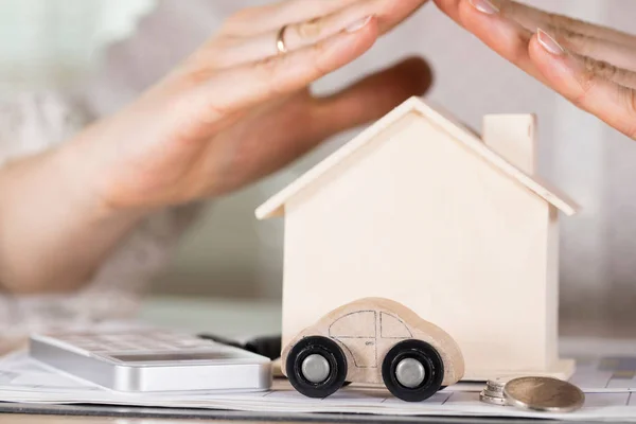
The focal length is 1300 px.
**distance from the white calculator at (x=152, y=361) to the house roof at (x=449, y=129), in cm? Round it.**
13cm

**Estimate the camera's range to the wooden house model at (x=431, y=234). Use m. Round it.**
0.46m

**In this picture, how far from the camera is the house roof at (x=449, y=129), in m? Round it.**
0.45m

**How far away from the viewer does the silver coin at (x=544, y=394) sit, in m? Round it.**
0.41m

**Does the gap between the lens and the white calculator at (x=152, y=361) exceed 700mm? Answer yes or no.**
no

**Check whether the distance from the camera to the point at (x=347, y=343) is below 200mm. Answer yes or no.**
no

